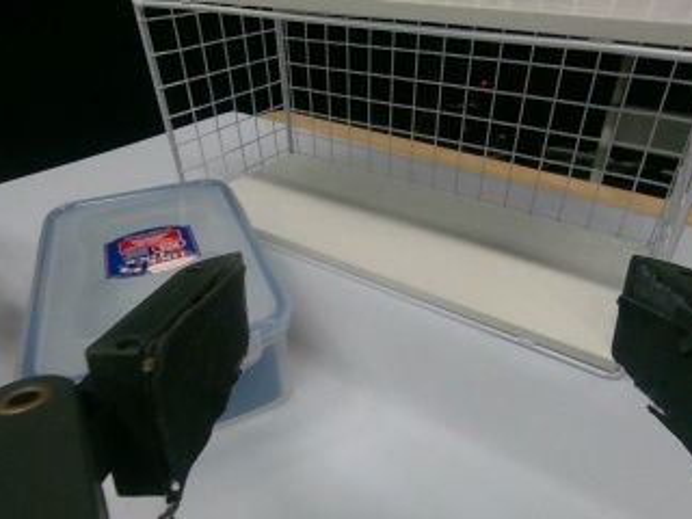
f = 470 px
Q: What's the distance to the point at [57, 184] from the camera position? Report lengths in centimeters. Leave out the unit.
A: 53.9
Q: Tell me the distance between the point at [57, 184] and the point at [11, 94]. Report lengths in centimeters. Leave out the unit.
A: 21.8
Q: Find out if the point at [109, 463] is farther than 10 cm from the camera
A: No.
